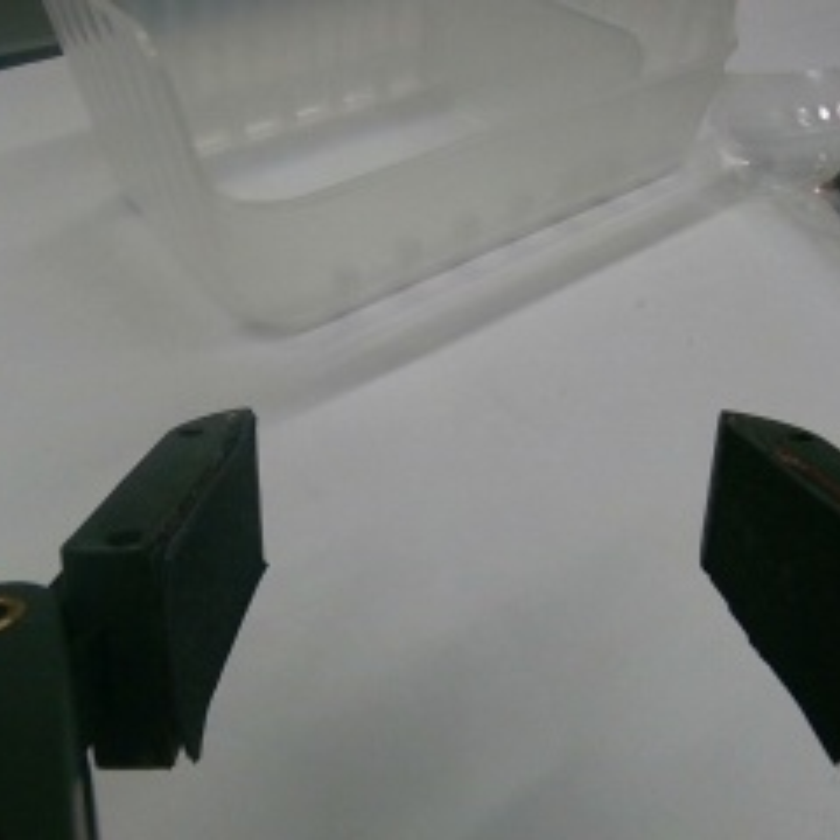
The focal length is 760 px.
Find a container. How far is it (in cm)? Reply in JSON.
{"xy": [348, 138], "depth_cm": 34.1}
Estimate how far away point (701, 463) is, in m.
0.214
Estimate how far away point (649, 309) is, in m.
0.261
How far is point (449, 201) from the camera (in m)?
0.248
